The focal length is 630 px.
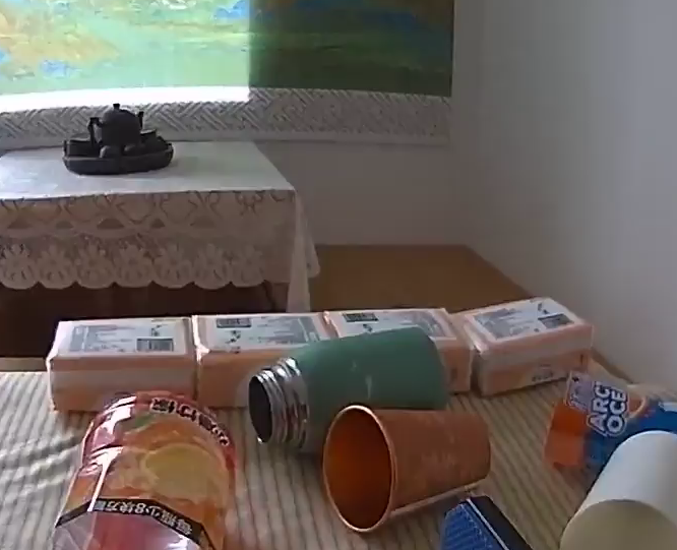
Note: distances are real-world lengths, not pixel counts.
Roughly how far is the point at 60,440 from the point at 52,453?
0.055 ft

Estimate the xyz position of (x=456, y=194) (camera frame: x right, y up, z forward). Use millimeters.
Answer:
(380, 251, 1949)

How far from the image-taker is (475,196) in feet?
6.37

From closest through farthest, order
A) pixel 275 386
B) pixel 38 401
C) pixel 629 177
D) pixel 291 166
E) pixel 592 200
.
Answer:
1. pixel 275 386
2. pixel 38 401
3. pixel 629 177
4. pixel 592 200
5. pixel 291 166

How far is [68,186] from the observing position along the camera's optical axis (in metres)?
1.09

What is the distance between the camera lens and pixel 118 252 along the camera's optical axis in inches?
41.90

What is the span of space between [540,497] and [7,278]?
0.99 m

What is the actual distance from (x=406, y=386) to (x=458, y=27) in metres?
1.63

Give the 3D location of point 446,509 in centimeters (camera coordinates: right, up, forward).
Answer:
(7.2, -14.2, 36.6)

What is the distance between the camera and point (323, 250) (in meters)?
1.84

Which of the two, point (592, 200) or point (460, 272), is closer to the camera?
point (592, 200)

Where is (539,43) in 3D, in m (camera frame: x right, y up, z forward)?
(0.549, 0.594, 1.504)

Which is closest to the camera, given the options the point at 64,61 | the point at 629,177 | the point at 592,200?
the point at 629,177

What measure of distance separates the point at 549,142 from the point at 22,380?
4.587 ft

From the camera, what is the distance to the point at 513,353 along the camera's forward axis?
0.49 m

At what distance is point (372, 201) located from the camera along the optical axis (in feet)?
6.20

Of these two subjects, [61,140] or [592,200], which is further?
[61,140]

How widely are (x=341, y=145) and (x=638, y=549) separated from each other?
1621 mm

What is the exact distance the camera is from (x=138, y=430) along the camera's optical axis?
0.28m

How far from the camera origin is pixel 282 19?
164.1cm

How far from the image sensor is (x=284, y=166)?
5.858 ft

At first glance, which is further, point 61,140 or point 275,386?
point 61,140

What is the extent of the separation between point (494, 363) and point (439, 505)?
0.500 ft
